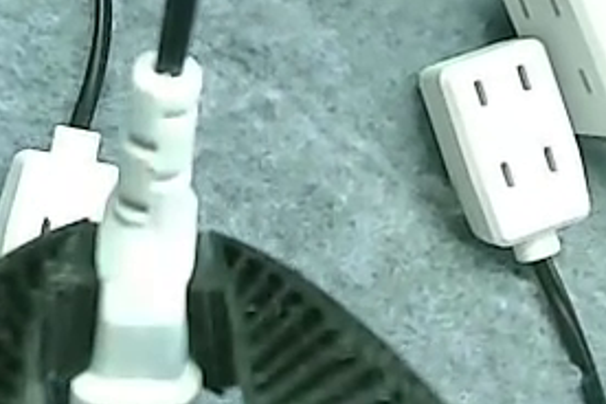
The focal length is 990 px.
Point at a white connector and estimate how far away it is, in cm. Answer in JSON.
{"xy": [492, 99], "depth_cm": 25.1}
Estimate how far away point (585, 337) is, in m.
0.268
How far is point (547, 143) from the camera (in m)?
0.253
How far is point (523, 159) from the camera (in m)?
0.251
